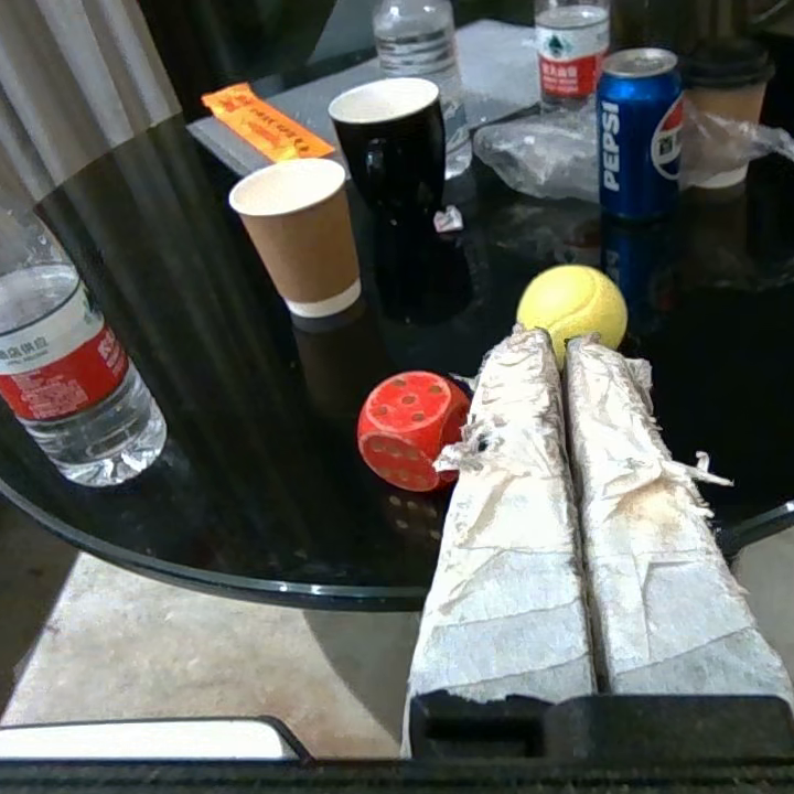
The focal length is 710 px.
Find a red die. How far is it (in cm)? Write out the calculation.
Location: (409, 428)
Edges: (398, 488), (421, 371)
Size in pixels = sqrt((421 - 398)**2 + (488 - 371)**2) = 119 px
Real size ~ 6.5 cm
Depth = focal length * real size / size in pixels = 710 * 6.5 / 119 = 38.8 cm
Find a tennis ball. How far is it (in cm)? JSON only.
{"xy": [572, 309], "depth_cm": 41.2}
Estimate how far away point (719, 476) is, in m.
0.380
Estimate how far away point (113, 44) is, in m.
1.446
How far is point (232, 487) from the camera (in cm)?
41.9
